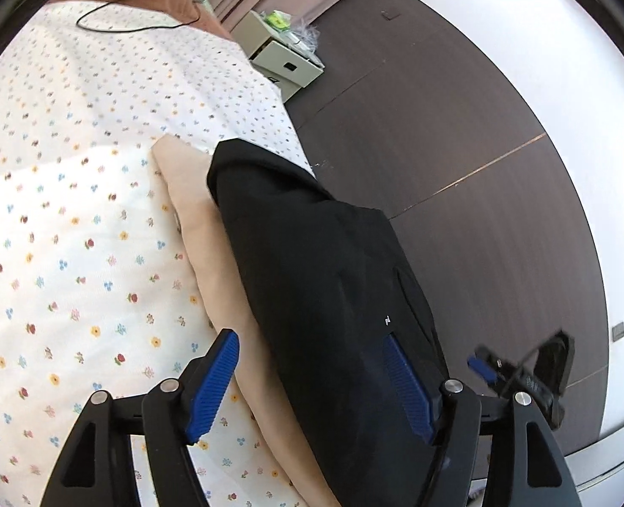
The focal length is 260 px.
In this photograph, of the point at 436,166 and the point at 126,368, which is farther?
the point at 436,166

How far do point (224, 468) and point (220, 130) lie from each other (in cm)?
33.4

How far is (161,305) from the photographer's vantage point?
0.476ft

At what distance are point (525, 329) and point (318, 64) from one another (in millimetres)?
1612

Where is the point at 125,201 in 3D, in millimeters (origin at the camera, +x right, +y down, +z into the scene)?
(-135, -40, 151)

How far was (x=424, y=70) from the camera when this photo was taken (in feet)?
2.85

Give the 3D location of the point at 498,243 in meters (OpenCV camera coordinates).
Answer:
(0.757, -0.048, 0.856)

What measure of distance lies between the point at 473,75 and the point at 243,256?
1233mm

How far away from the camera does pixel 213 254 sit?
0.16 meters

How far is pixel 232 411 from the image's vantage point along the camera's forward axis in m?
0.14

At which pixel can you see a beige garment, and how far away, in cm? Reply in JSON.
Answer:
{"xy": [197, 217], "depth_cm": 16.8}

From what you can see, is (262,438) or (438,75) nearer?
(262,438)

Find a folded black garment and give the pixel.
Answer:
(319,268)

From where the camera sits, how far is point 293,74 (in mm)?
1064

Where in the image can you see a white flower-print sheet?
(65, 217)

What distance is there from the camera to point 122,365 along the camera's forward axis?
0.354 ft

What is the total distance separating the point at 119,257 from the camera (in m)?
0.13

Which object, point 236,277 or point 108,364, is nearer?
point 108,364

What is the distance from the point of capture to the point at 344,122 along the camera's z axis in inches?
44.44

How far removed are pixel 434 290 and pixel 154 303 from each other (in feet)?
3.64
